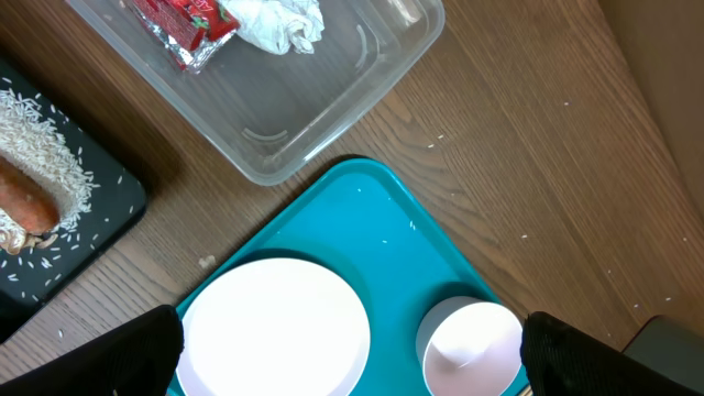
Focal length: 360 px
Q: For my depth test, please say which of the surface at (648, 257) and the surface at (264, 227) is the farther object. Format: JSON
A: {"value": "surface at (648, 257)"}
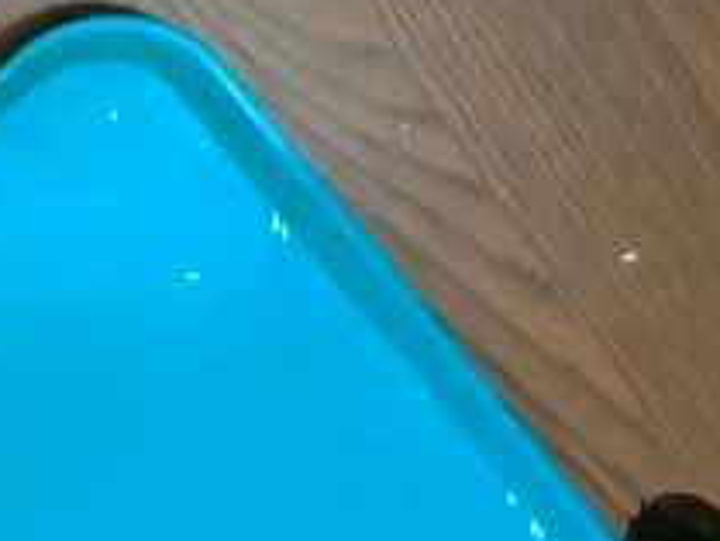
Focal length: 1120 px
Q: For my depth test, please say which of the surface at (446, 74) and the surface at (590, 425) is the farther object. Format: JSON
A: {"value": "surface at (590, 425)"}
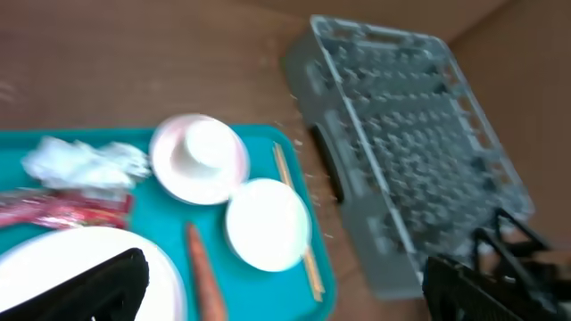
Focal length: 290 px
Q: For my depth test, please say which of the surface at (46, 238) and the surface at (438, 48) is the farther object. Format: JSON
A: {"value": "surface at (438, 48)"}
